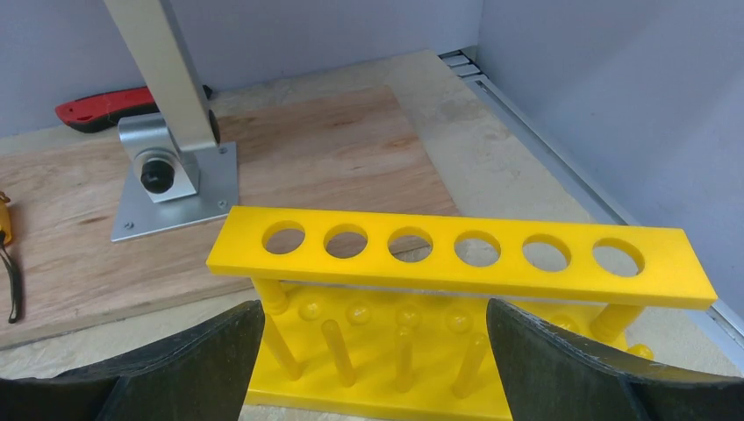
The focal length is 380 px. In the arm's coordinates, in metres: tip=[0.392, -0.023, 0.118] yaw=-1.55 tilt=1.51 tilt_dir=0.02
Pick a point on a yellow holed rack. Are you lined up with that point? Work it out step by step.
Yellow holed rack: pixel (375, 351)
Going straight down, the gripper lands at: (386, 393)
Error right in the image: about -0.006 m
Error up in the image: about 0.025 m
Image right, in the arm's axes = (cos(yaw), sin(yaw)) = (cos(-1.55), sin(-1.55)) = (0.021, -1.000)
Image up, in the arm's axes = (-sin(yaw), cos(yaw)) = (1.000, 0.021)
Move = error right * image right + error up * image up = -0.006 * (0.021, -1.000) + 0.025 * (1.000, 0.021) = (0.025, 0.007) m
Target = tip + move = (0.392, -0.023) + (0.025, 0.007) = (0.417, -0.016) m
Length of the move = sqrt(0.025^2 + 0.007^2) = 0.026 m
Lined up (within 0.02 m)? 0.026 >= 0.02, so no
